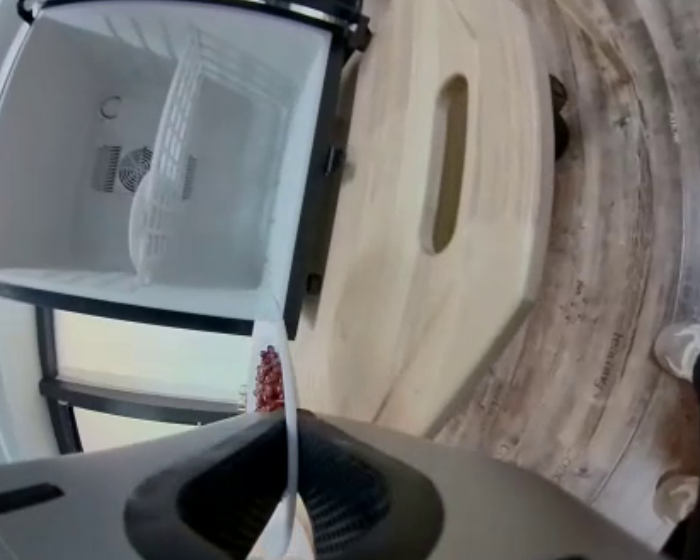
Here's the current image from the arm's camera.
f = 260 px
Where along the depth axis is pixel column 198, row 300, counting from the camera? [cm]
26 centimeters

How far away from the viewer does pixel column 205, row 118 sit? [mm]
378 millimeters

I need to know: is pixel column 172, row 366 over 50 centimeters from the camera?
yes

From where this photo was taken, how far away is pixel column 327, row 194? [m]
0.30 meters

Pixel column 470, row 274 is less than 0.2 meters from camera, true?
yes

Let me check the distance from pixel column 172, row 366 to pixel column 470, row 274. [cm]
130 centimeters

